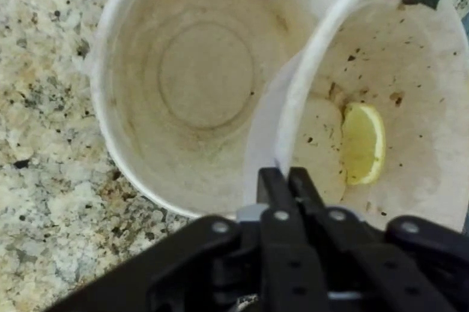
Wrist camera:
Query: Let's figure out how wide the lemon wedge is. No need to be exact. Say it as you would aloud.
Result: Two centimetres.
Query: What distance is the lemon wedge from the camera at? No need to be exact. Say it as you would aloud.
Result: Twenty-four centimetres.
Query: Let me know the length of the lemon wedge. No need to be exact. Say it as you would aloud.
Result: Four centimetres.
